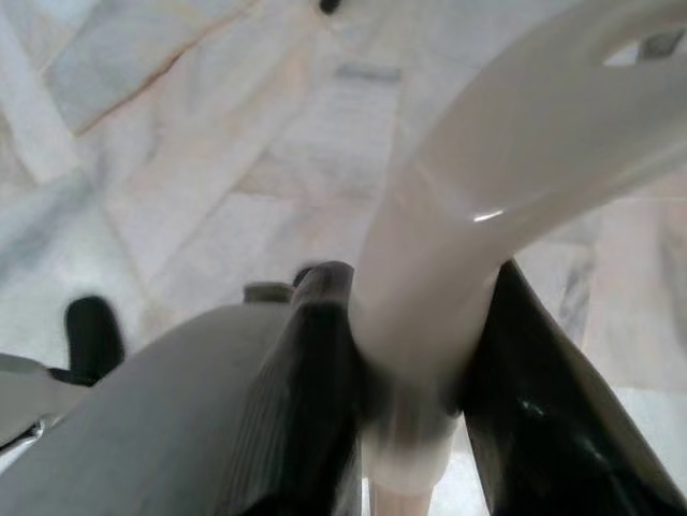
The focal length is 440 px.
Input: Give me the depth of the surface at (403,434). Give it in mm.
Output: It's about 76 mm away.
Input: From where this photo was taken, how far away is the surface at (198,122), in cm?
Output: It's 61.3 cm away.
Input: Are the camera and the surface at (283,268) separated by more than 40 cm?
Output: yes
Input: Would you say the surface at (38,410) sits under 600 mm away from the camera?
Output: yes
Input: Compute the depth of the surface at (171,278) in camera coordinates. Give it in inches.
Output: The surface at (171,278) sits about 24.3 in away.
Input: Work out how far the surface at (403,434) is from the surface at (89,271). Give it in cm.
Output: About 66.4 cm apart.
